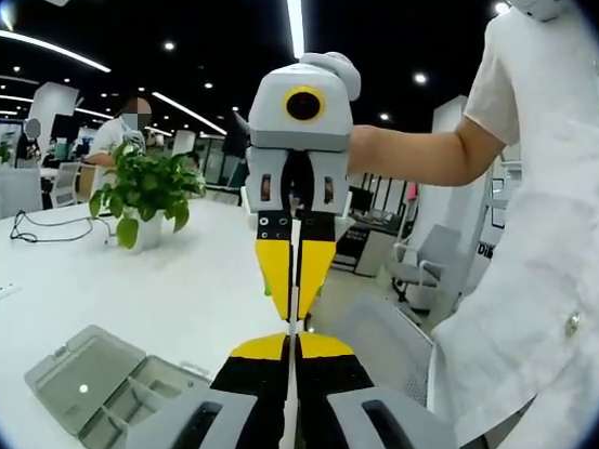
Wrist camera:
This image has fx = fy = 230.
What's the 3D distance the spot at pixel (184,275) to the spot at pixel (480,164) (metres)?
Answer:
0.66 metres.
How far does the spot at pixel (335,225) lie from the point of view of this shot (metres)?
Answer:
0.15 metres.
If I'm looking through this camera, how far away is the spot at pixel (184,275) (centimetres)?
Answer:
51 centimetres.
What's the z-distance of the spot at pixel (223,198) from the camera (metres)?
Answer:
2.08 metres.
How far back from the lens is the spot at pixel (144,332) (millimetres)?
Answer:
278 millimetres.
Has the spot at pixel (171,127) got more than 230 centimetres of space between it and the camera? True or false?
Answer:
True.
